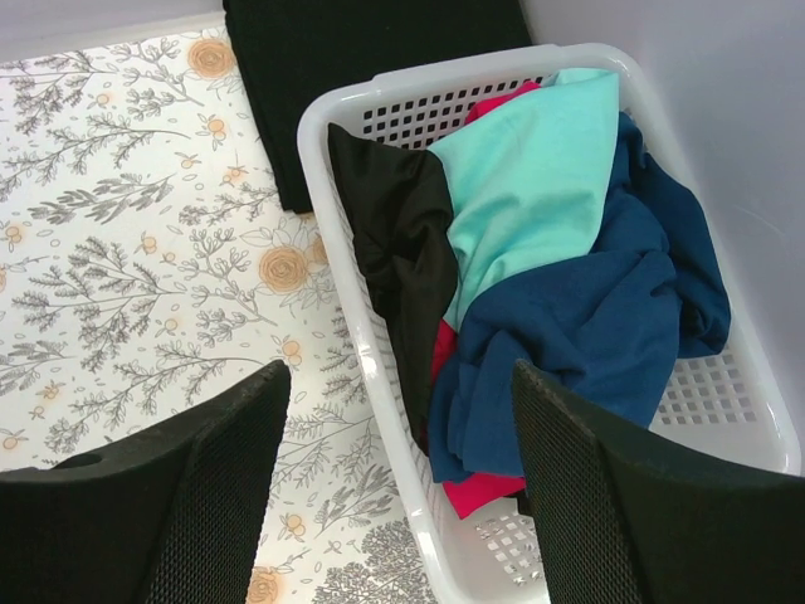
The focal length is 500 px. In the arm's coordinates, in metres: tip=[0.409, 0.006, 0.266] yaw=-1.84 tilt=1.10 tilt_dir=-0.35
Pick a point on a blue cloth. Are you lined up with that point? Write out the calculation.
Blue cloth: at (530, 166)
Spot straight below the gripper: (366, 395)
Offset right in the picture ≈ 0.094 m
Offset up in the picture ≈ 0.136 m
Picture right, in the arm's axes = (cos(yaw), sin(yaw)) = (cos(-1.84), sin(-1.84)) = (-0.266, -0.964)
Picture up, in the arm's axes = (-sin(yaw), cos(yaw)) = (0.964, -0.266)
Move = offset right · picture right + offset up · picture up = 0.094 · (-0.266, -0.964) + 0.136 · (0.964, -0.266) = (0.106, -0.127) m
New position = tip + move = (0.409, 0.006) + (0.106, -0.127) = (0.515, -0.121) m
Distance to move = √(0.106² + (-0.127)²) = 0.165 m
Lined up (within 0.02 m)? 0.165 ≥ 0.02, so no
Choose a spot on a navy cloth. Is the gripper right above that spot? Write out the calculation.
Navy cloth: at (605, 320)
Spot straight below the gripper: (366, 395)
Offset right in the picture ≈ 0.127 m
Offset up in the picture ≈ 0.039 m
Picture right, in the arm's axes = (cos(yaw), sin(yaw)) = (cos(-1.84), sin(-1.84)) = (-0.266, -0.964)
Picture up, in the arm's axes = (-sin(yaw), cos(yaw)) = (0.964, -0.266)
Move = offset right · picture right + offset up · picture up = 0.127 · (-0.266, -0.964) + 0.039 · (0.964, -0.266) = (0.004, -0.133) m
New position = tip + move = (0.409, 0.006) + (0.004, -0.133) = (0.413, -0.127) m
Distance to move = √(0.004² + (-0.133)²) = 0.133 m
Lined up (within 0.02 m)? 0.133 ≥ 0.02, so no
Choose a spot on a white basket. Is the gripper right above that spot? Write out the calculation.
White basket: at (722, 408)
Spot straight below the gripper: (366, 395)
Offset right in the picture ≈ 0.265 m
Offset up in the picture ≈ -0.006 m
Picture right, in the arm's axes = (cos(yaw), sin(yaw)) = (cos(-1.84), sin(-1.84)) = (-0.266, -0.964)
Picture up, in the arm's axes = (-sin(yaw), cos(yaw)) = (0.964, -0.266)
Move = offset right · picture right + offset up · picture up = 0.265 · (-0.266, -0.964) + (-0.006) · (0.964, -0.266) = (-0.076, -0.254) m
New position = tip + move = (0.409, 0.006) + (-0.076, -0.254) = (0.333, -0.248) m
Distance to move = √((-0.076)² + (-0.254)²) = 0.265 m
Lined up (within 0.02 m)? 0.265 ≥ 0.02, so no
